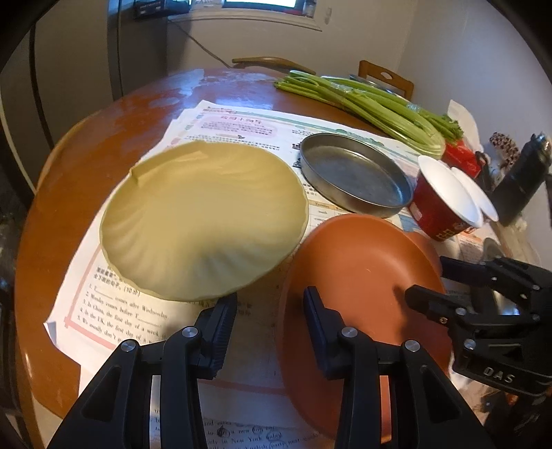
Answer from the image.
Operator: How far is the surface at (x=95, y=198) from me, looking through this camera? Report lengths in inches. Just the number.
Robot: 6.0
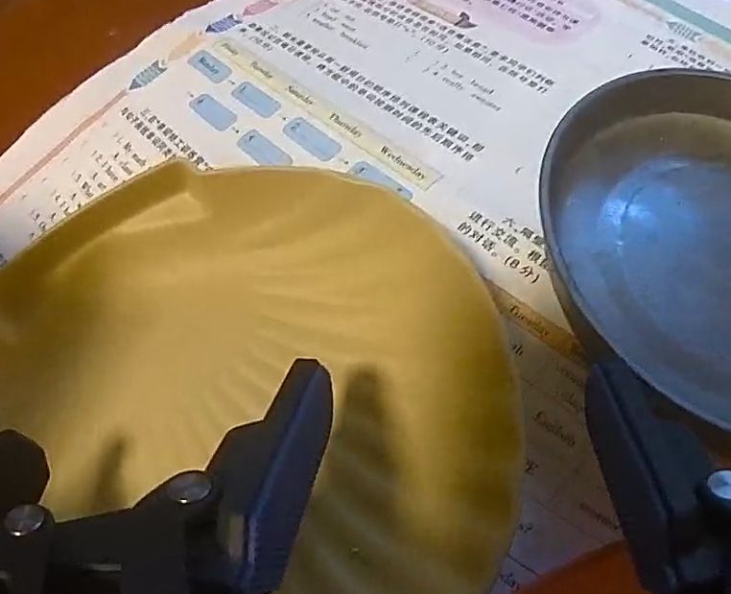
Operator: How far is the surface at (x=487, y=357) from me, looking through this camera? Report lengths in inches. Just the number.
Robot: 5.1
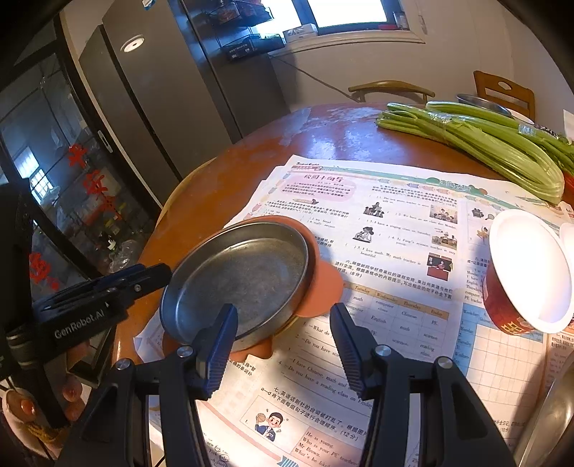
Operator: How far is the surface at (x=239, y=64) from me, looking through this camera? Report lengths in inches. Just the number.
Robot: 29.4
